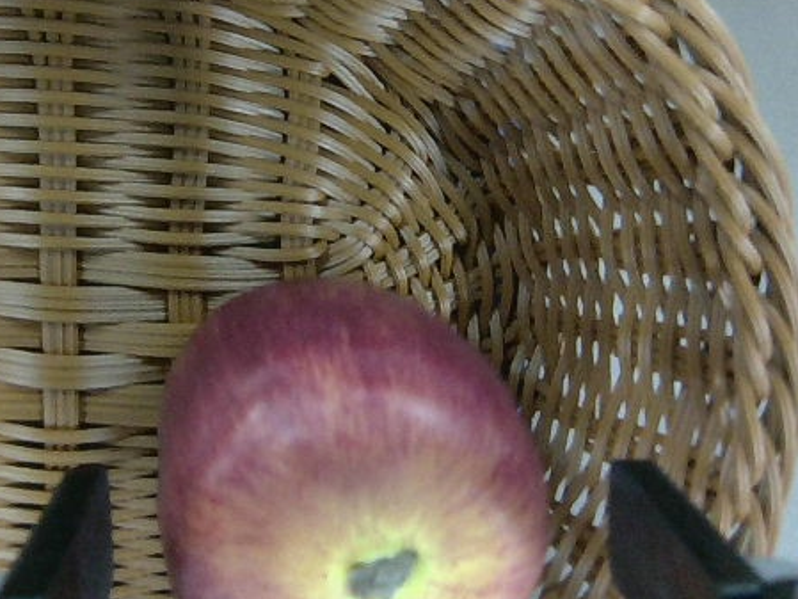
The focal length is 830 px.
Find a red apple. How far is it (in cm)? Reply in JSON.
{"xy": [351, 470], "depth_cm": 15.4}
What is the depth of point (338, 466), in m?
0.154
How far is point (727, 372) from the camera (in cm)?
17.6
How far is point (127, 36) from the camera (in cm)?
20.1
